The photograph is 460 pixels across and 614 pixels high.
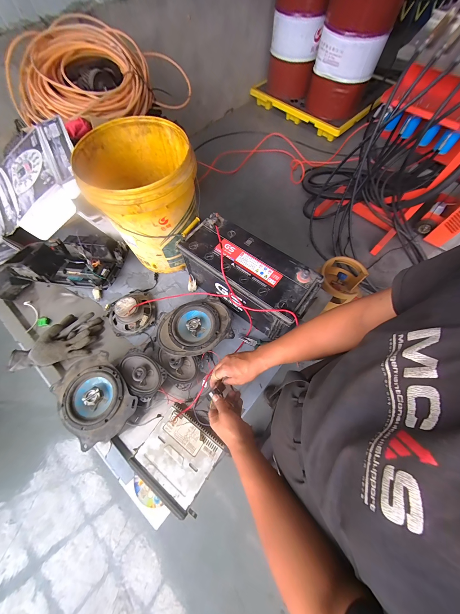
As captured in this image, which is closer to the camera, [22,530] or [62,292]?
[62,292]

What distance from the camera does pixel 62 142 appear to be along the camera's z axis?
66.5cm

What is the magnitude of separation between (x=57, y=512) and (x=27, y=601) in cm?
37.9

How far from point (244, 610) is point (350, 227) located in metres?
2.03

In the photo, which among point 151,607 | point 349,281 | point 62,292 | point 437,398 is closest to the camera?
point 437,398

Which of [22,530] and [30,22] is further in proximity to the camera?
[22,530]

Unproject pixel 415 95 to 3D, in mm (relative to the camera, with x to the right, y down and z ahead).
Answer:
(572, -652, 669)

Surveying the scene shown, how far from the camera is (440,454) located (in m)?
0.17

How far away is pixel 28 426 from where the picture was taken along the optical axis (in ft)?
5.10

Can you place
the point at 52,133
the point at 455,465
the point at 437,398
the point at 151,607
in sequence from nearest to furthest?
the point at 455,465, the point at 437,398, the point at 52,133, the point at 151,607

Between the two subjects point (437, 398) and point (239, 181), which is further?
point (239, 181)

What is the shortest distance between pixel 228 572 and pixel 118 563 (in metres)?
0.58

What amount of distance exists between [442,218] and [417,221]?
9.9 centimetres

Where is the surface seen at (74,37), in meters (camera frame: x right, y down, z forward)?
(-0.576, -0.997, 0.805)

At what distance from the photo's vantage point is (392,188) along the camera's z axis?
1208 mm

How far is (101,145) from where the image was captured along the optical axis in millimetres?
571

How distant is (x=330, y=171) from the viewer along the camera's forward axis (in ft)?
4.49

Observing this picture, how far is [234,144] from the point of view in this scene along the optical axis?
1.48 metres

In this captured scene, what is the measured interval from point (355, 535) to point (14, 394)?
225.3cm

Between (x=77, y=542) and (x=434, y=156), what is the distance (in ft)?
8.17

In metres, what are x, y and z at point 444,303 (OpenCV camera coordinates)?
(0.230, -0.004, 0.233)

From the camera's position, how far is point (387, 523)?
7.14 inches

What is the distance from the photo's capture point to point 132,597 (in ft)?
3.58
